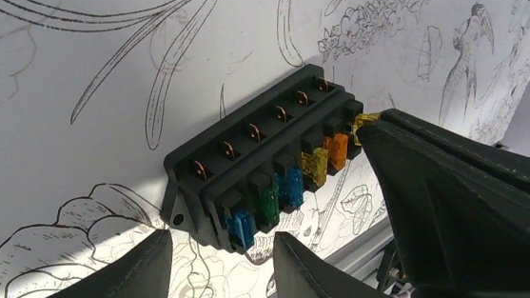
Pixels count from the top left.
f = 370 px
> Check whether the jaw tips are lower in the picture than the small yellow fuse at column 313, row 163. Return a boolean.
true
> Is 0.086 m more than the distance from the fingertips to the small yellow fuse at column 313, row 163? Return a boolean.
true
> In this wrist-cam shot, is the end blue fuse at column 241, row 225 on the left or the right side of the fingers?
right
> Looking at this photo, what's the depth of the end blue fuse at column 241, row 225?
0.146 m
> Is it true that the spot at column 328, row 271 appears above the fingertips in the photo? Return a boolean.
false
